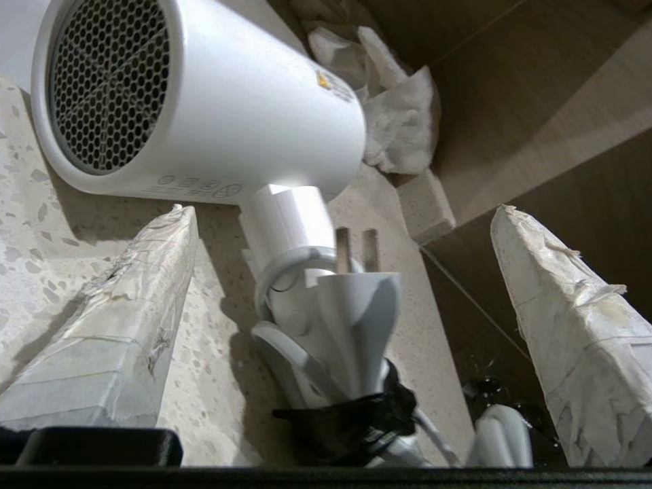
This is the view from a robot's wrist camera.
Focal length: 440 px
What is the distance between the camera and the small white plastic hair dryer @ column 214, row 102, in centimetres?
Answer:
Approximately 11.8 cm.
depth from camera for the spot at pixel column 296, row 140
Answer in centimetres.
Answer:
Approximately 15.1 cm.
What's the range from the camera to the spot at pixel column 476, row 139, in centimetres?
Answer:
It's 48.8 cm away.
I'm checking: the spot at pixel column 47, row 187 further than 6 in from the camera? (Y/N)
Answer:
N.
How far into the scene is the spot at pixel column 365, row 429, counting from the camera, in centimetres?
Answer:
Looks like 14.3 cm.
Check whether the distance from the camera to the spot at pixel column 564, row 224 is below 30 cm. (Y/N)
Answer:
N.
